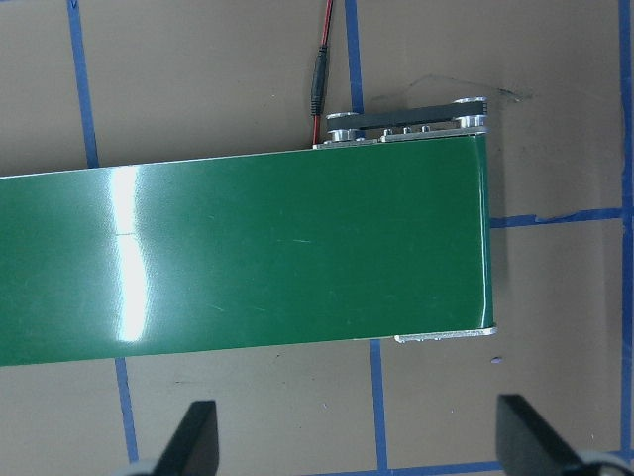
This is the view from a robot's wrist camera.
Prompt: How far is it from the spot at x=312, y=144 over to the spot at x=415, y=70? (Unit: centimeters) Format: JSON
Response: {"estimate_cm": 11.1}

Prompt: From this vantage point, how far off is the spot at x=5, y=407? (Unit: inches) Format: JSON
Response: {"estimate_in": 17.6}

